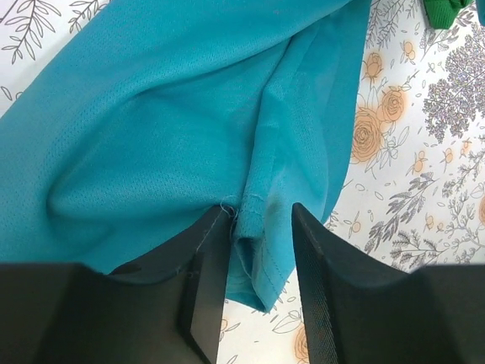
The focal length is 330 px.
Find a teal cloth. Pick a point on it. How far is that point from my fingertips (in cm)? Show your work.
Where the fingertips would meet: at (259, 209), depth: about 14.9 cm
Teal cloth: at (205, 93), depth: about 17.5 cm
Forward = object depth - fingertip depth = 17.5 - 14.9 = 2.6 cm
Right of the fingertips: about -2.9 cm
Down from the fingertips: about -5.8 cm
Distance = sqrt(forward^2 + right^2 + down^2) = sqrt(2.6^2 + (-2.9)^2 + (-5.8)^2) = 7.0 cm
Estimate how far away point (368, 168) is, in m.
0.275
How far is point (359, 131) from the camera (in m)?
0.266
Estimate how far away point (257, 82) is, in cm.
18.9
